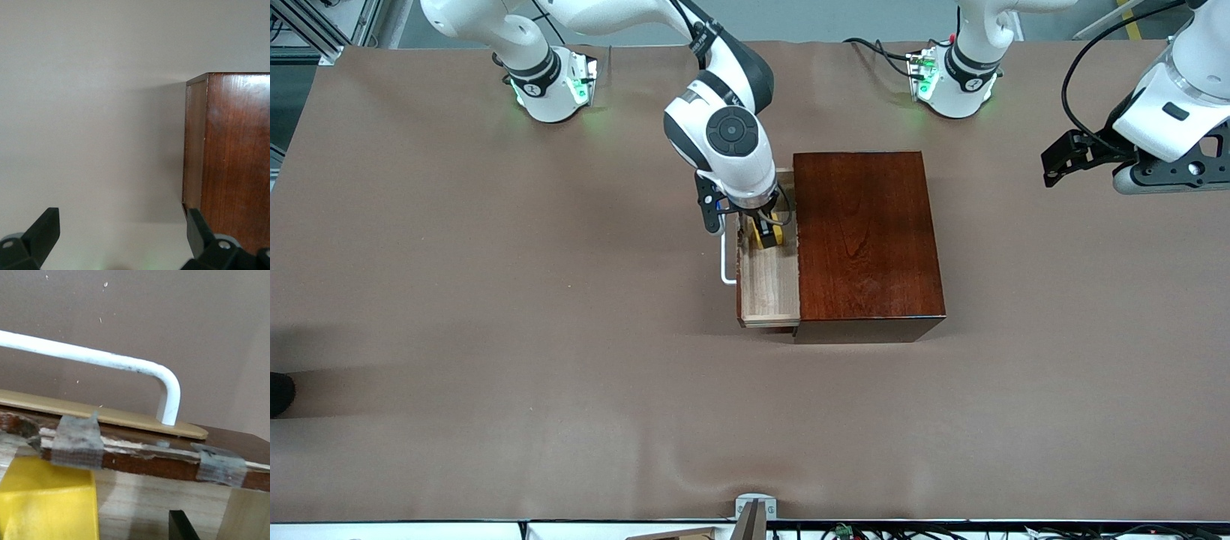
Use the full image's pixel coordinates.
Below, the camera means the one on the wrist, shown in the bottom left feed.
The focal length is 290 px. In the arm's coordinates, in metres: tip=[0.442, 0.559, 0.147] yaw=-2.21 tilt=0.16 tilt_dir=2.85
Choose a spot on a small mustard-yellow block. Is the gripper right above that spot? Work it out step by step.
Small mustard-yellow block: pixel (51, 519)
Where the gripper would land: (84, 516)
Gap right in the picture ≈ -0.016 m
Gap up in the picture ≈ 0.016 m
Picture right, in the arm's axes = (cos(yaw), sin(yaw)) = (cos(-2.21), sin(-2.21)) = (-0.597, -0.803)
Picture up, in the arm's axes = (-sin(yaw), cos(yaw)) = (0.803, -0.597)
Move = gap right · picture right + gap up · picture up = -0.016 · (-0.597, -0.803) + 0.016 · (0.803, -0.597) = (0.022, 0.003) m
Goal = tip + move = (0.442, 0.559) + (0.022, 0.003) = (0.464, 0.562) m
Length of the move = √(0.022² + 0.003²) = 0.022 m
Lined up (within 0.02 m)? 0.022 ≥ 0.02, so no
